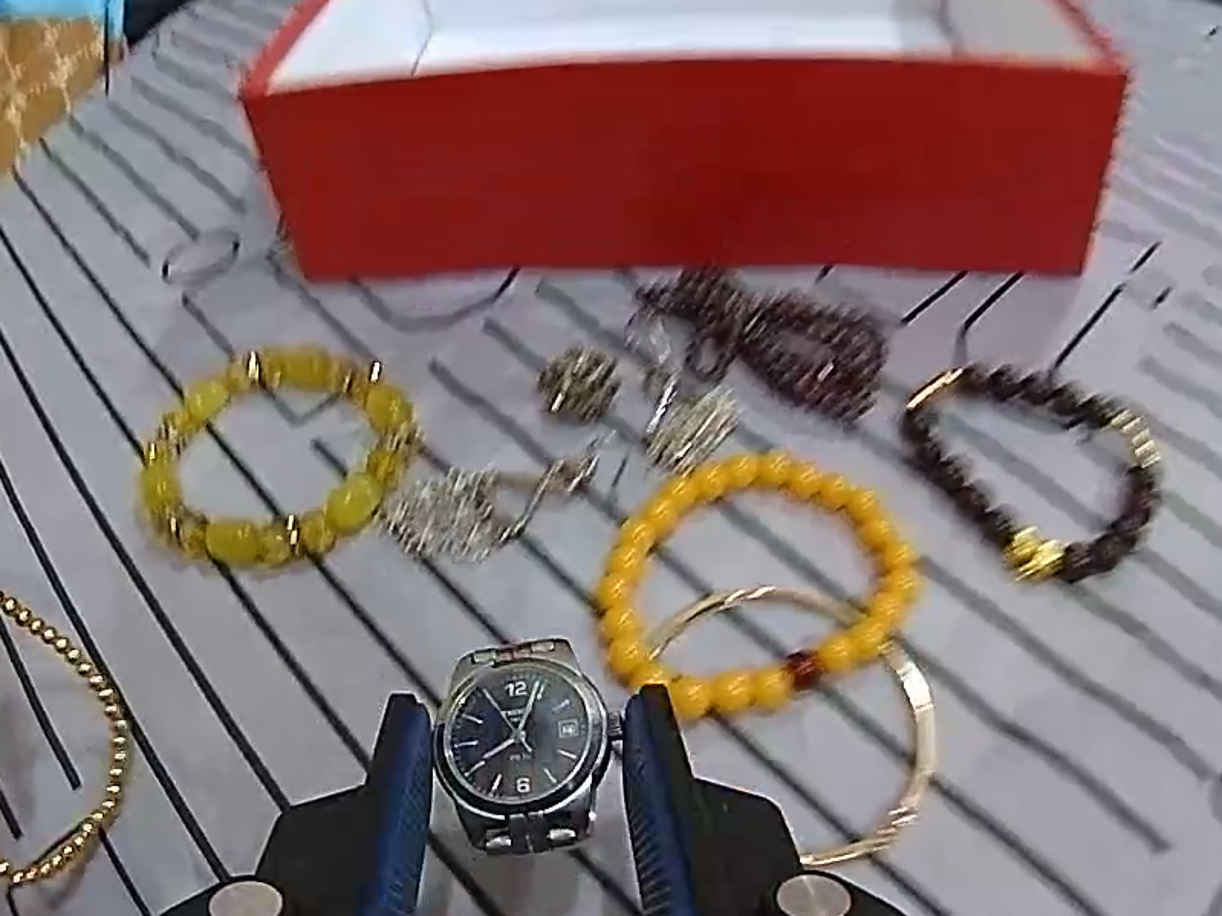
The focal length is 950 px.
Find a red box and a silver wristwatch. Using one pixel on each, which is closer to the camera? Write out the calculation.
Red box: at (750, 66), depth ≈ 19.9 cm
Silver wristwatch: at (528, 736), depth ≈ 12.1 cm
Depths: 12.1 < 19.9
Closer: silver wristwatch
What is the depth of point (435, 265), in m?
0.259
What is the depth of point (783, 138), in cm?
21.4
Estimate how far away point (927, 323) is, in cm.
22.9
